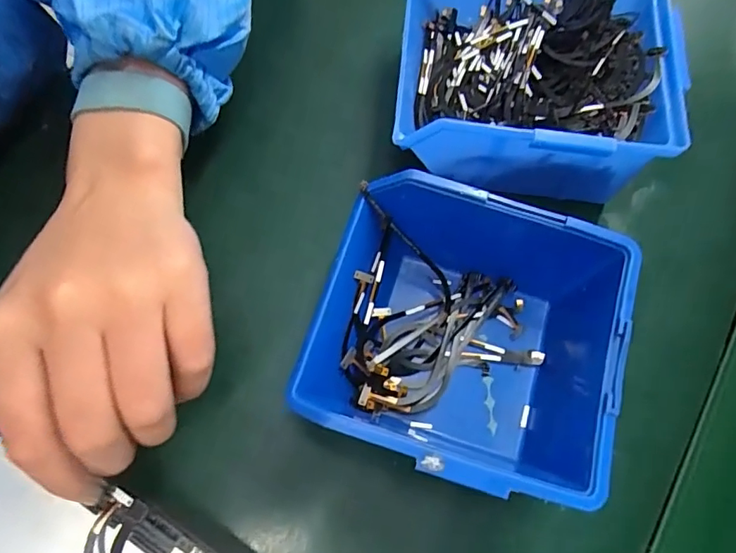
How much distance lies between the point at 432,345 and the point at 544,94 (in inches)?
5.79

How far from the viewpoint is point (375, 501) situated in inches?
9.72

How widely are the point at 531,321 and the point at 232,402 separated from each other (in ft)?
0.52

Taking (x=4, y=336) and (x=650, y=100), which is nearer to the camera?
(x=4, y=336)

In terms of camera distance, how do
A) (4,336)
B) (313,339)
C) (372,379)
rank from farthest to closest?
(372,379) > (313,339) > (4,336)

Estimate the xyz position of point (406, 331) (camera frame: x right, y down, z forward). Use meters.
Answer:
(0.019, 0.028, 0.259)

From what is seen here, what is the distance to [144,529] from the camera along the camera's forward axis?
0.21 meters

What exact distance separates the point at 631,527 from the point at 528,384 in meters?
0.08

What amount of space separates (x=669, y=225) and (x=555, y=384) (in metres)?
0.13

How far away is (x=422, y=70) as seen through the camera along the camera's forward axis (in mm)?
289

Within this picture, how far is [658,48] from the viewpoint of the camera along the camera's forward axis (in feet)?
0.87

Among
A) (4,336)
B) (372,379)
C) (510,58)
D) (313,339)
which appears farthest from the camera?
(510,58)

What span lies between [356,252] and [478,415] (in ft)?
0.33

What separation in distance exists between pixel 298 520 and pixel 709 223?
11.21 inches

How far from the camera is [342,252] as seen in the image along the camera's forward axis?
23.3 cm

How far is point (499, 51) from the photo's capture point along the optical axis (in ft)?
0.98

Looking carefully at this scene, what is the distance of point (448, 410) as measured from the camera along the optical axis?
0.25 metres

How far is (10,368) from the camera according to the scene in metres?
0.17

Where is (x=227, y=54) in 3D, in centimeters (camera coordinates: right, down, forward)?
(-7.0, -11.1, 25.9)

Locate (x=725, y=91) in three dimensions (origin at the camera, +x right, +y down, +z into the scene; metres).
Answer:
(0.242, -0.125, 0.349)

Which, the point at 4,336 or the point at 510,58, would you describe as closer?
the point at 4,336

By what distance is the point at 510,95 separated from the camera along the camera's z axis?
280mm

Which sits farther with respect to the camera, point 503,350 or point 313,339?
point 503,350
